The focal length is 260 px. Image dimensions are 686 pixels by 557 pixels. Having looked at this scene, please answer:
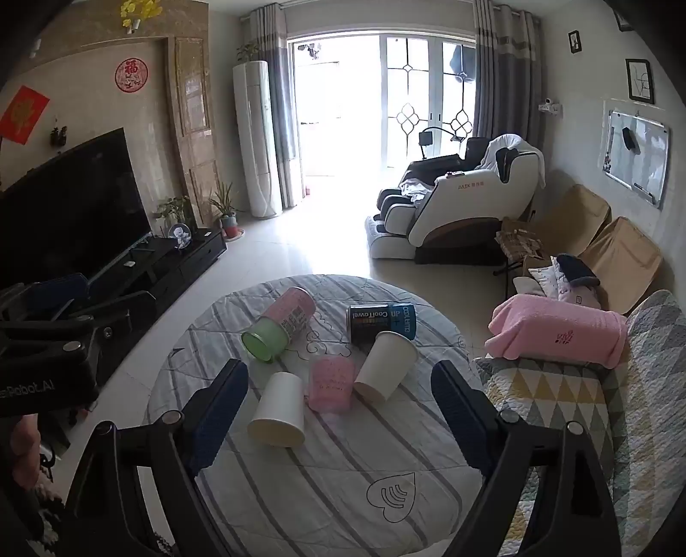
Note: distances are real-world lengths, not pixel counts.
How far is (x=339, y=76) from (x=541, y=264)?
2.65 metres

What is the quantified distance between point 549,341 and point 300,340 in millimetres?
788

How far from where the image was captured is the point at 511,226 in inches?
59.24

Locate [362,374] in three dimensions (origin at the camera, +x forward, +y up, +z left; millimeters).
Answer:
(340, -107, -32)

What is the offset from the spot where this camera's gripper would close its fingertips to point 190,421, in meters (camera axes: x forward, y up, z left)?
(-0.061, -0.005, 0.048)

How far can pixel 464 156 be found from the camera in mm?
1827

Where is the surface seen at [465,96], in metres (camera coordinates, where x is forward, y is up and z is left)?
(1.790, 1.893, -1.220)

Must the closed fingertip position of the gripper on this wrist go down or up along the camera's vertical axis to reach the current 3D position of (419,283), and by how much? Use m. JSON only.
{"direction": "up", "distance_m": 0.104}

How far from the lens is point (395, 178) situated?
8.469 ft

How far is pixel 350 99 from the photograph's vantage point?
2.30 meters

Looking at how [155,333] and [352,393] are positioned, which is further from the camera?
[155,333]

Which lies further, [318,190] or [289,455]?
[318,190]

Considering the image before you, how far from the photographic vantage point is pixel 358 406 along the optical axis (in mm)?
344

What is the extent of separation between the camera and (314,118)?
2.54 metres

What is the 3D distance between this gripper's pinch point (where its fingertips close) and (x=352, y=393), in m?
0.26

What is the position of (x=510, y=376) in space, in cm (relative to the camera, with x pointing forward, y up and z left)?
(69.1, -26.6, -55.4)

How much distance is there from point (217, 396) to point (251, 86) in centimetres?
266.1

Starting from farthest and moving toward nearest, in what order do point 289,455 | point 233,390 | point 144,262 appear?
1. point 144,262
2. point 289,455
3. point 233,390

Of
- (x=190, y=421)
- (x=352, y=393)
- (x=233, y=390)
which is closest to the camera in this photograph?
(x=190, y=421)

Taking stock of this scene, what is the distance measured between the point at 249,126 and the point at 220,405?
2.65m

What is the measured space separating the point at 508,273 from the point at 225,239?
233.9cm

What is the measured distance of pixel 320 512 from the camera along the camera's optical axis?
0.748ft

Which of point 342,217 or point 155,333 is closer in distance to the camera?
point 155,333

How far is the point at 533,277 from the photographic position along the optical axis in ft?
3.54

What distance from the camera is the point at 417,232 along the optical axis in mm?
1660

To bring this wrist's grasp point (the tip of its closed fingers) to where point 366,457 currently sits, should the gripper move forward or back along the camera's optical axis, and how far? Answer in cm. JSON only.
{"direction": "forward", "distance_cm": 15.6}

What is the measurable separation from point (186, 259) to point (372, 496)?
1.85 meters
